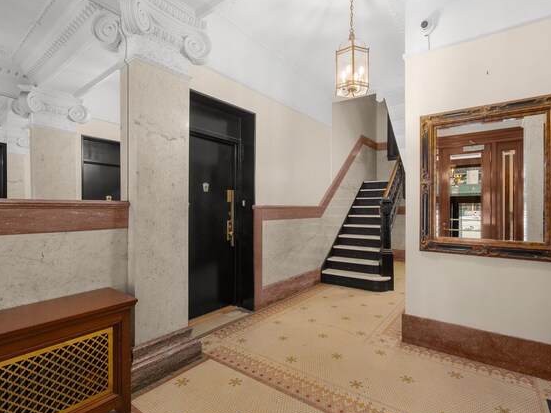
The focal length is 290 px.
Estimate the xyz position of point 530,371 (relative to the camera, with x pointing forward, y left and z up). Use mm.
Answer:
(2249, -2026, -1310)

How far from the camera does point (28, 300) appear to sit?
190 centimetres

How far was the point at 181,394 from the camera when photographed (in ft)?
6.94

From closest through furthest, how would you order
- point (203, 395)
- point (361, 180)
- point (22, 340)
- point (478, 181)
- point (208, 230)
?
point (22, 340), point (203, 395), point (478, 181), point (208, 230), point (361, 180)

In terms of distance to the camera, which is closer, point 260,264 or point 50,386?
point 50,386

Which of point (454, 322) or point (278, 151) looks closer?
point (454, 322)

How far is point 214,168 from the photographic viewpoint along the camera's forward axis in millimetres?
3665

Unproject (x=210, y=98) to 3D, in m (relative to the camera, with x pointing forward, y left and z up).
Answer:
(3.30, 0.72, 1.21)

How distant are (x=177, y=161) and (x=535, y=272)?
3.09m

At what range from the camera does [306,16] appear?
3.34 metres

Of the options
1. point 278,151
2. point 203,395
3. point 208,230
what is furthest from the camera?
point 278,151

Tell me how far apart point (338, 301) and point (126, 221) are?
9.82ft

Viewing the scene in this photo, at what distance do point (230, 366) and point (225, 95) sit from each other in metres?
2.84

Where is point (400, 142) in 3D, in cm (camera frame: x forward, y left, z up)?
(461, -201, 102)

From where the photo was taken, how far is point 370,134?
772cm

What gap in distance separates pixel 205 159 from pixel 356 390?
110 inches

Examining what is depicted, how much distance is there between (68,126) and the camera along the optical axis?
111 inches

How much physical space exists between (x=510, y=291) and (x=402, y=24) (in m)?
3.09

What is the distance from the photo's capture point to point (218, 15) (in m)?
3.29

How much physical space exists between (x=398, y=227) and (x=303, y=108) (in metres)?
4.15

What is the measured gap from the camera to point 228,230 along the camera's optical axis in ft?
12.6

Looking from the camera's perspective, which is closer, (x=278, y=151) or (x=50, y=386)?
(x=50, y=386)

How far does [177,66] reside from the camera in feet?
8.43
